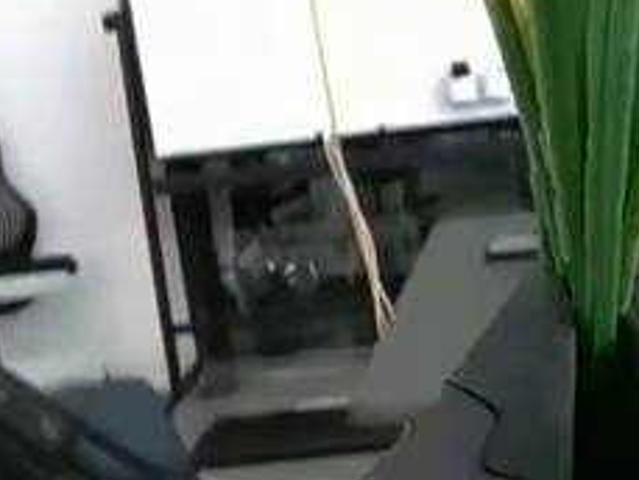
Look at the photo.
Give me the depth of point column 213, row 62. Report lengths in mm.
2873 mm.

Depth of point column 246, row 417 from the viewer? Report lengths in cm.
308.4 cm.

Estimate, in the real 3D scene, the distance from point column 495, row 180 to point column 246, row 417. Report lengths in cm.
110.7 cm.

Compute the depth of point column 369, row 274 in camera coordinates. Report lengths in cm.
317.0 cm.

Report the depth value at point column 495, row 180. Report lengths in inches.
117.5 in.

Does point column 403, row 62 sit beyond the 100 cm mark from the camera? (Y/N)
Y.

